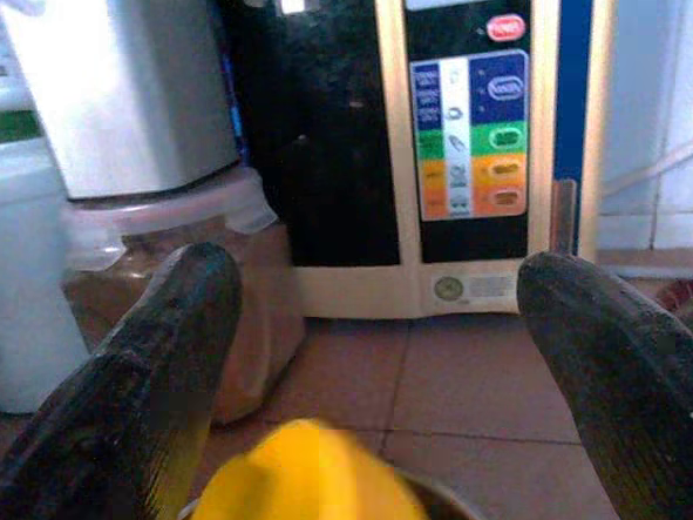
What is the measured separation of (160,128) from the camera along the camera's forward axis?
0.844ft

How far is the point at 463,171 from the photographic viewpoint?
30.3 cm

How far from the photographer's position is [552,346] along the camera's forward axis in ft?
0.293

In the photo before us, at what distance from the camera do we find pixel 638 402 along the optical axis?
0.066 m

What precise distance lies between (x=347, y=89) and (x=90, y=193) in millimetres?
161

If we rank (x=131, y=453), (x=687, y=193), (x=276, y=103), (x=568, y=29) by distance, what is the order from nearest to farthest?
1. (x=131, y=453)
2. (x=568, y=29)
3. (x=276, y=103)
4. (x=687, y=193)

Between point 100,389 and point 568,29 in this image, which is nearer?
point 100,389

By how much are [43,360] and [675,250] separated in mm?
542

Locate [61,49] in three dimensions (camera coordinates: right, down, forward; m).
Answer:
(-0.140, -0.103, 0.238)

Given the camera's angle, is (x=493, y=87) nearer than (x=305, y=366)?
Yes

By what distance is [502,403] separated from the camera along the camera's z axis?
29.1 centimetres

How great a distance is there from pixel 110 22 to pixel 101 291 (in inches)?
5.48

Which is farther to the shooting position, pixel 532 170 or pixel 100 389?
pixel 532 170

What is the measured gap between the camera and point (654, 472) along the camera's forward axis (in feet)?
0.207

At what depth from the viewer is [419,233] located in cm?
32.6

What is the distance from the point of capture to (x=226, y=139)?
1.020 feet

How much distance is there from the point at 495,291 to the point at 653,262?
0.210m

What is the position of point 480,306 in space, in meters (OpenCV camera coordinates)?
(0.096, 0.034, 0.342)

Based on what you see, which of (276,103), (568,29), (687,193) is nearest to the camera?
(568,29)

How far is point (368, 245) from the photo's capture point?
33.8 centimetres

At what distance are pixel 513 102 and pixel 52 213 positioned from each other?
286mm

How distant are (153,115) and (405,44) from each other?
0.483ft

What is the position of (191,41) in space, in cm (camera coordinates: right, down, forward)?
(-8.9, -12.5, 27.6)
